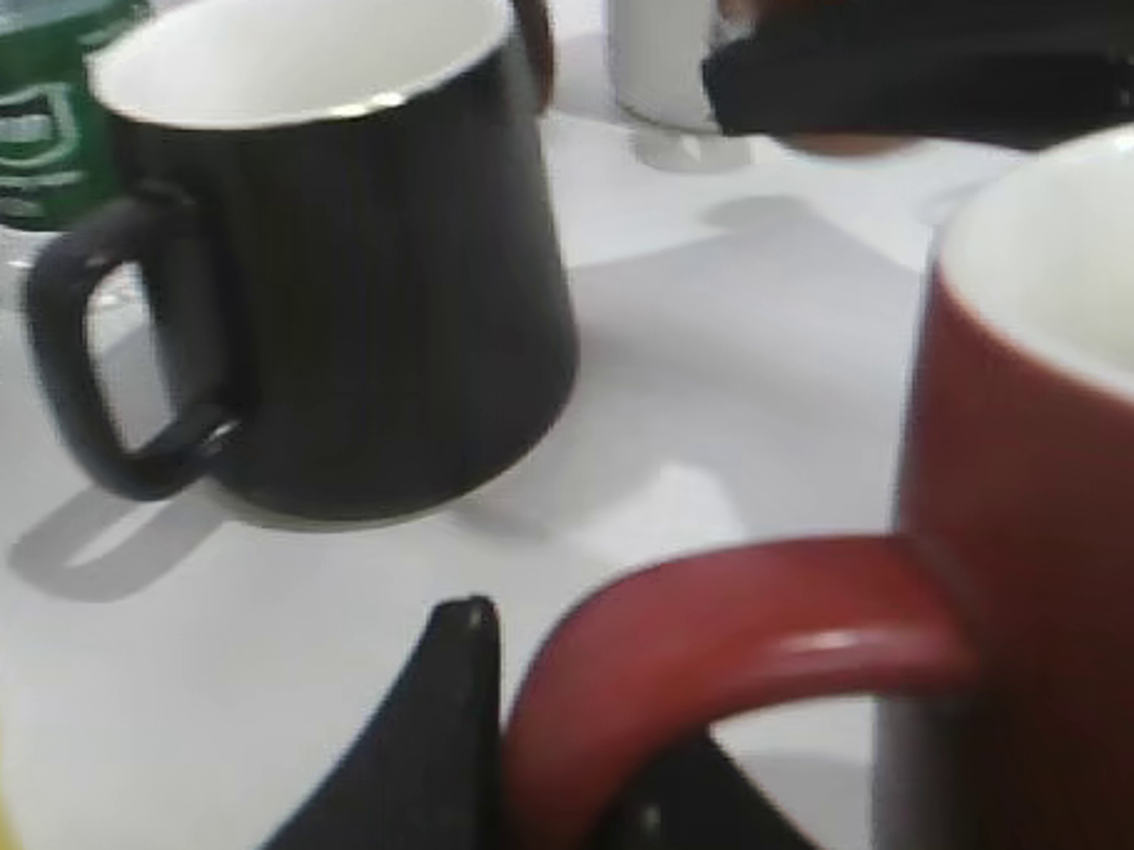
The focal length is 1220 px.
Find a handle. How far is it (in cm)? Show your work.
Position in the image: (691, 641)
Edge pixels: (519, 838), (905, 548)
Size in the image = sqrt((905 - 519)**2 + (838 - 548)**2) = 483 px
True size ~ 3.3 cm
Depth = focal length * true size / size in the image = 1220 * 3.3 / 483 = 8.3 cm
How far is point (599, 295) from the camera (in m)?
0.297
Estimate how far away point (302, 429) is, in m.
0.228
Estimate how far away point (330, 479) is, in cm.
23.5
